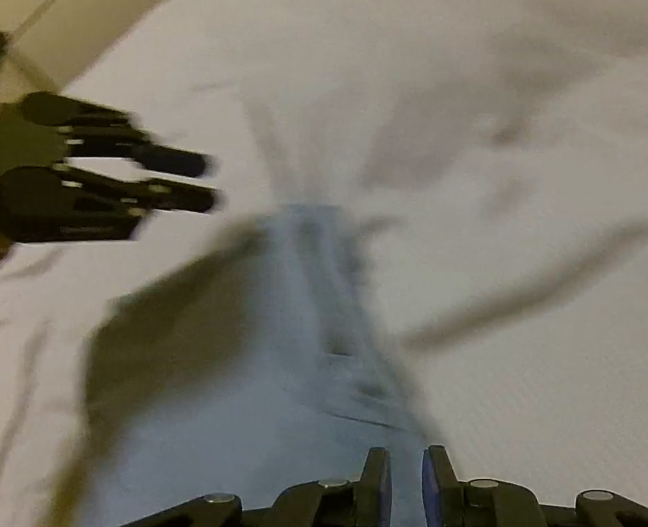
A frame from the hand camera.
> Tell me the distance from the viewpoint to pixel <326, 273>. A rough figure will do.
around 12 in
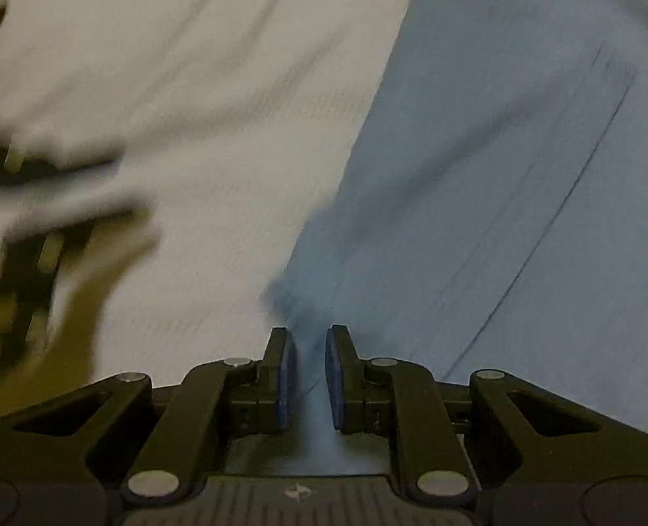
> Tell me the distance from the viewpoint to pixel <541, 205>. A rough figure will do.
around 6 in
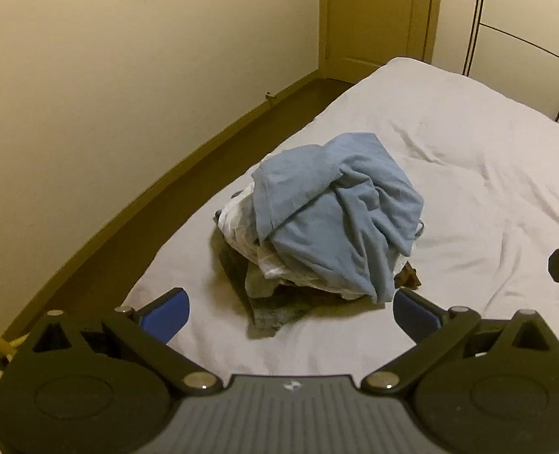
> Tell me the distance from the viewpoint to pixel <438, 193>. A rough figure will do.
around 25 in
